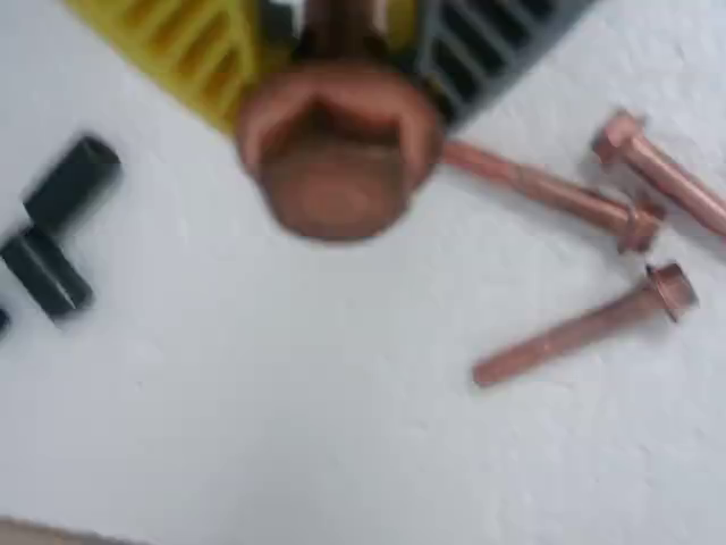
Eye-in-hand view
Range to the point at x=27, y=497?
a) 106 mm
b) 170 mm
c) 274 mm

c

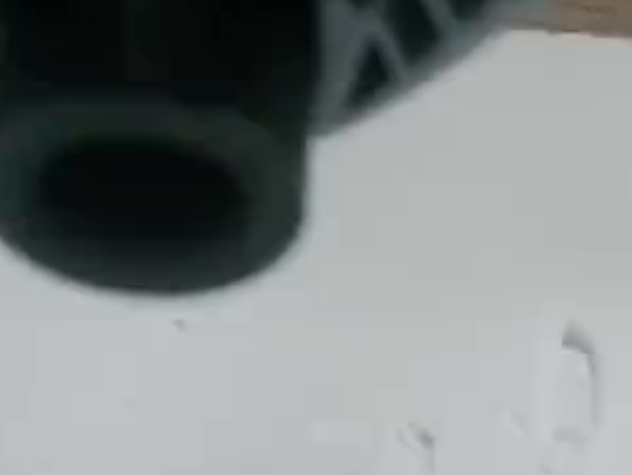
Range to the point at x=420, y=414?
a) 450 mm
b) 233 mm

b

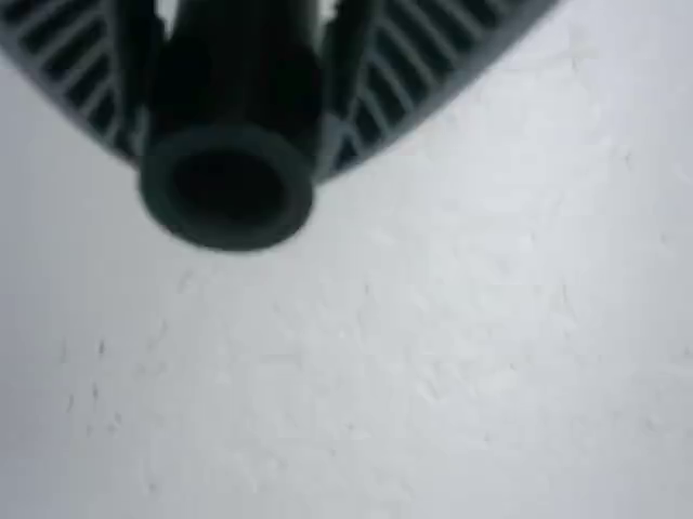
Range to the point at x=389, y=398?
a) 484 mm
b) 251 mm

b

